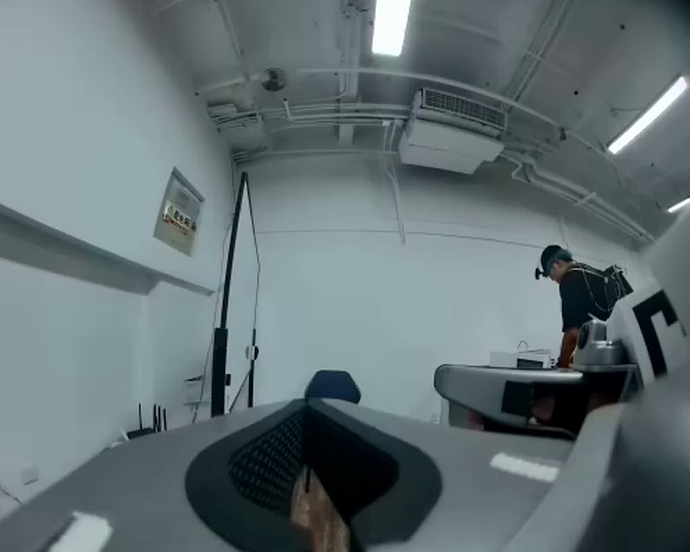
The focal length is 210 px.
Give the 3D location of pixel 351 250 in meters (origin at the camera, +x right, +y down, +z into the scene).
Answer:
(0.062, -0.243, 2.042)

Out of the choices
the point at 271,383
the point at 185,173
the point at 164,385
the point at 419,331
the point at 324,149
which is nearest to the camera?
the point at 164,385

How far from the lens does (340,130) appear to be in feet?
6.873

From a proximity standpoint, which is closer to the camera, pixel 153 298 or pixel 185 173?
pixel 153 298

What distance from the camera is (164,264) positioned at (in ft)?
3.521

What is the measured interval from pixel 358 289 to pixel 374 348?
0.556 m

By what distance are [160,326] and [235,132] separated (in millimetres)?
1996

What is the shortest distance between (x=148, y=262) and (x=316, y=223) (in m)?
1.513

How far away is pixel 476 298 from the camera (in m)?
2.051

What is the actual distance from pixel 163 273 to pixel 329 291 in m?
1.347

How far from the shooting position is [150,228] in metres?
0.942

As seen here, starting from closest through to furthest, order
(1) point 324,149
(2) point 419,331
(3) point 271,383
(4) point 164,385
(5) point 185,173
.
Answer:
(4) point 164,385, (5) point 185,173, (3) point 271,383, (2) point 419,331, (1) point 324,149

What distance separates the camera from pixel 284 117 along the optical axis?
1769 millimetres

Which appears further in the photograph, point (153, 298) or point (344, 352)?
point (344, 352)

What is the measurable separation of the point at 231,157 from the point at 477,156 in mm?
2681

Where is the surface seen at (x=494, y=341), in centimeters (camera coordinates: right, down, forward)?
(159.0, 63.8, 196.1)

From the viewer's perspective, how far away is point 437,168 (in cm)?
240.8

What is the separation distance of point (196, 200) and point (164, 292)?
0.837 m

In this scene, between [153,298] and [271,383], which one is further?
[271,383]

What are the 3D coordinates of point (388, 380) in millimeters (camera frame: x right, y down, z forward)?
(420, 934, 1771)

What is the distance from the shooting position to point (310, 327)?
182.2 centimetres

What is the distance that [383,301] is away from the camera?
1.947 m

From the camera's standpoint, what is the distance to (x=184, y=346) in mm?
1292
